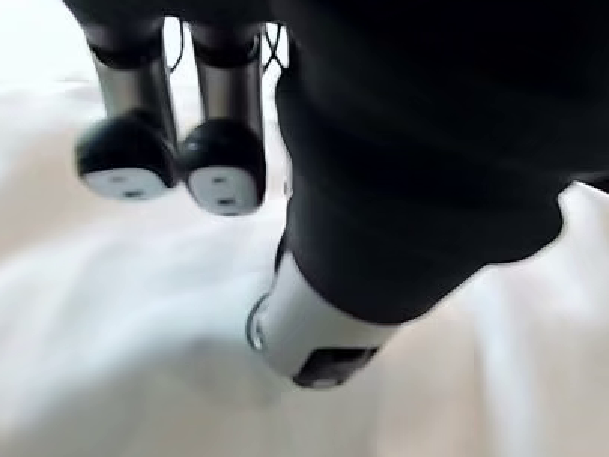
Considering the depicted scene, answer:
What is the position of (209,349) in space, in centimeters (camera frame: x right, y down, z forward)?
(-2.4, 3.0, 11.4)

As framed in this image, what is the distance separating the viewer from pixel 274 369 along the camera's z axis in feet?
0.369

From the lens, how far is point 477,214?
56 mm

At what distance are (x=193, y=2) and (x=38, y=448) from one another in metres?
0.095

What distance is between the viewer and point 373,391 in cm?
11.7

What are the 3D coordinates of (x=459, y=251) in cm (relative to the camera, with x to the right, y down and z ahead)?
(2.1, 0.3, 6.1)

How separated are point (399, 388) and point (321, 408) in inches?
0.85

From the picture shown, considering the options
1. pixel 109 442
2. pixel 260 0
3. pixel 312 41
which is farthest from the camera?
pixel 109 442

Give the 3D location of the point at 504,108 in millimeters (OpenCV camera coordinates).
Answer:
(20, -12, 46)

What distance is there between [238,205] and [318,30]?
9.2 cm

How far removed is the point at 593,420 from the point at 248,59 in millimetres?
131

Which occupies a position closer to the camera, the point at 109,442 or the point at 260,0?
the point at 260,0

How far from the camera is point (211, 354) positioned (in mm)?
114

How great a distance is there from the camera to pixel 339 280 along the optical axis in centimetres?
7.2

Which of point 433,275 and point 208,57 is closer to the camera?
point 433,275

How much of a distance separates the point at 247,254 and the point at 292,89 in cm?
8.4

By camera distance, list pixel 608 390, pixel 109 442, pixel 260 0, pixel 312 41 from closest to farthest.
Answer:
pixel 312 41 → pixel 260 0 → pixel 109 442 → pixel 608 390

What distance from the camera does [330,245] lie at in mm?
68

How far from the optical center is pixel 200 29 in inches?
4.05

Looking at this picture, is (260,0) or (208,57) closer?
(260,0)

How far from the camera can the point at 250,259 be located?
0.450 ft

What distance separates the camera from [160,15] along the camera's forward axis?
8.5 cm

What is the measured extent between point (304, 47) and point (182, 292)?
0.088 meters
